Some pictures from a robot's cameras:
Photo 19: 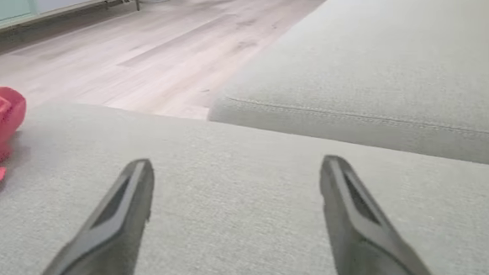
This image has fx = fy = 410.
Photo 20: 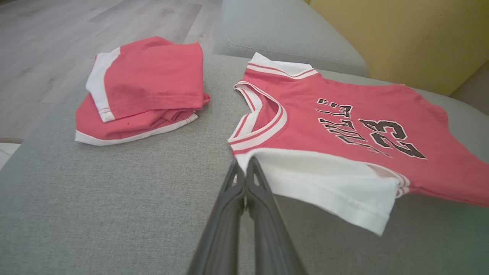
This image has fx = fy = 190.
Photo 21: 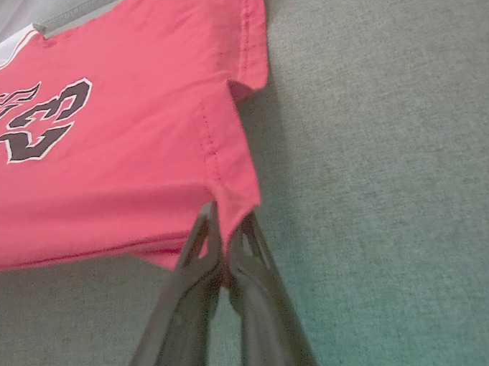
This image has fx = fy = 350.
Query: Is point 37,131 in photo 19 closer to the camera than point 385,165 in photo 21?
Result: no
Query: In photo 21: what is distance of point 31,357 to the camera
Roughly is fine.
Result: 0.18 m
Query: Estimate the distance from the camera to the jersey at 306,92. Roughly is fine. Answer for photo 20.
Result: 0.35 m
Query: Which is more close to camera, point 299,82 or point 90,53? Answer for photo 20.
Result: point 299,82
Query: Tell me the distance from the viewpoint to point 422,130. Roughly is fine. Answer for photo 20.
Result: 0.31 m
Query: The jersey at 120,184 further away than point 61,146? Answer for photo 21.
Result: no
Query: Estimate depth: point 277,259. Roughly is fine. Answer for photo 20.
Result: 0.06 m
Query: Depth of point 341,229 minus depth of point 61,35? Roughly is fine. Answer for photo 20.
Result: -0.91 m
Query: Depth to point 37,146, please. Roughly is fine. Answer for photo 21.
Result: 0.23 m
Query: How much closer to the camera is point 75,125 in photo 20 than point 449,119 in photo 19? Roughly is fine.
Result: 0.32 m
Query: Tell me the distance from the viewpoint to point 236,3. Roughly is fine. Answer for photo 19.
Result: 3.35 m
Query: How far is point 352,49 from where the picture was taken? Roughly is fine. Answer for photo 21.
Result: 0.21 m
